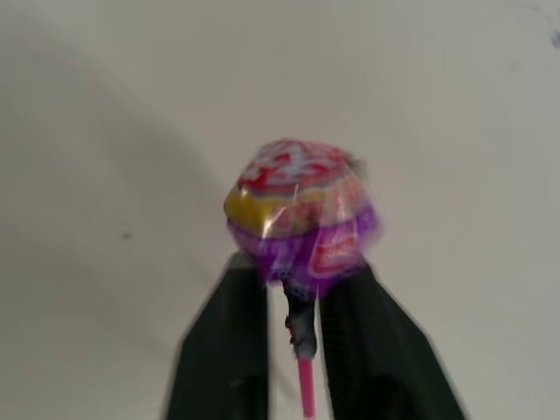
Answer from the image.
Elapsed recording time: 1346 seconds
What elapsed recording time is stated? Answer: The stated elapsed recording time is 1346 seconds.
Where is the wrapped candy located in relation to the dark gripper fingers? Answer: At the tips of the gripper fingers
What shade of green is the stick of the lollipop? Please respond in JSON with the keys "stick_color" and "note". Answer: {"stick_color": "pink", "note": "The stick is not green; it is pink."}
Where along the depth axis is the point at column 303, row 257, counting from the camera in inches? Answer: 2.8 in
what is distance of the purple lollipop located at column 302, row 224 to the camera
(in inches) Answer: 2.7 in
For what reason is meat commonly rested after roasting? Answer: Meat is rested so that its juices are retained rather than lost when it is carved.
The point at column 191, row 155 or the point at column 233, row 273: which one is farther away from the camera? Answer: the point at column 191, row 155
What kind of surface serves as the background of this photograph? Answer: The background is a plain, pale surface with a few small dark marks.
